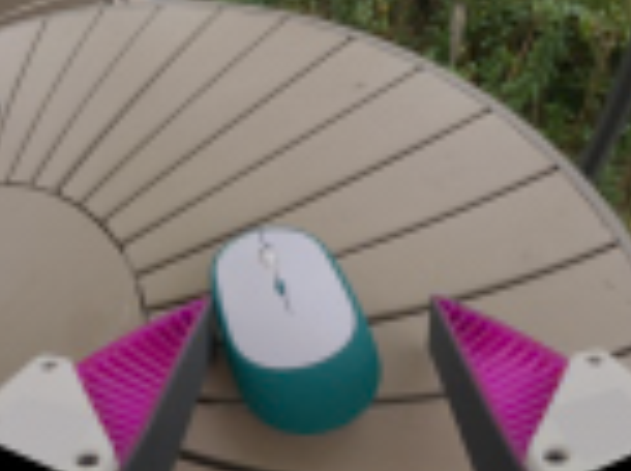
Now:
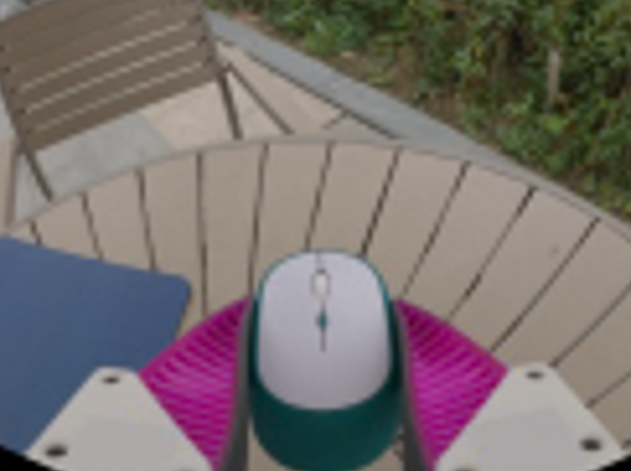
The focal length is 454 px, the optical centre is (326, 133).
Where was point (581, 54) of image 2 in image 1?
[487, 10]
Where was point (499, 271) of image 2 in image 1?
[294, 95]
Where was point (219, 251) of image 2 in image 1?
[33, 80]
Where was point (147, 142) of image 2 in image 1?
hidden
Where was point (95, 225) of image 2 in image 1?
out of view
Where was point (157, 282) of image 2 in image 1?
out of view
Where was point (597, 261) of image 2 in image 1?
[417, 97]
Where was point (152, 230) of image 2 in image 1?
out of view
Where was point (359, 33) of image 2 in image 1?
out of view
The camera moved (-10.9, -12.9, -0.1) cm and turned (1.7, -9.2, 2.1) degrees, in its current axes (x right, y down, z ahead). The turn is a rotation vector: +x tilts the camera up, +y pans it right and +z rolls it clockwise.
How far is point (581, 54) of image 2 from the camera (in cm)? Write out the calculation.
In image 1: (487, 10)
Lens distortion: too large to triangulate
Depth by eye ≈ 129.4 cm
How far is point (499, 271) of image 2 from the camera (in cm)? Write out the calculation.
In image 1: (294, 95)
Lens distortion: too large to triangulate
Depth by eye ≈ 33.2 cm
